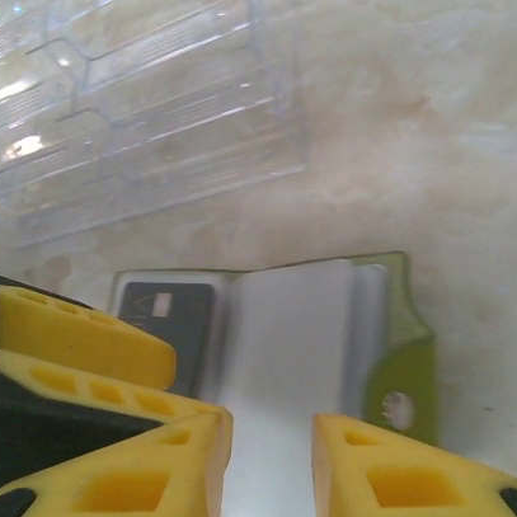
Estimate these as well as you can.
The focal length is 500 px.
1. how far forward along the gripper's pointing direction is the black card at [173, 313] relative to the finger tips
11.8 centimeters.
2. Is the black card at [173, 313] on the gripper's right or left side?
Left.
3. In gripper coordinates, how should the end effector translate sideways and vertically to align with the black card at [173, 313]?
4.1 centimeters left and 4.9 centimeters down.
